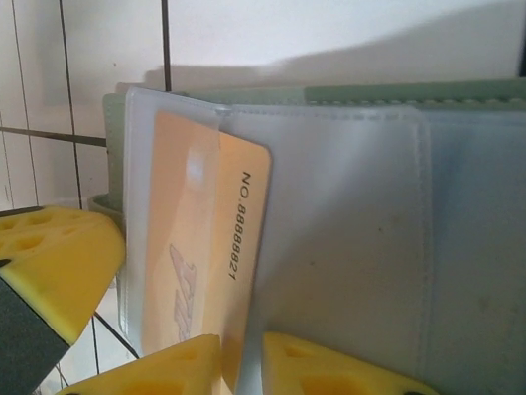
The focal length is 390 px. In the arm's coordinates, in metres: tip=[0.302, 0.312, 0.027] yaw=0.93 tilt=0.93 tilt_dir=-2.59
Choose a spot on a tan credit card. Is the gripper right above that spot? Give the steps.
Tan credit card: at (209, 174)
Going straight down, the gripper lands at: (247, 350)
Error right in the picture ≈ -0.013 m
Error up in the picture ≈ 0.041 m
Picture right, in the arm's axes = (cos(yaw), sin(yaw)) = (cos(0.93), sin(0.93)) = (0.598, 0.802)
Picture up, in the arm's axes = (-sin(yaw), cos(yaw)) = (-0.802, 0.598)
Move = error right * picture right + error up * picture up = -0.013 * (0.598, 0.802) + 0.041 * (-0.802, 0.598) = (-0.041, 0.014) m
New position = tip + move = (0.302, 0.312) + (-0.041, 0.014) = (0.261, 0.326) m
Length of the move = sqrt((-0.041)^2 + 0.014^2) = 0.043 m
Lined up (within 0.02 m)? 0.043 >= 0.02, so no
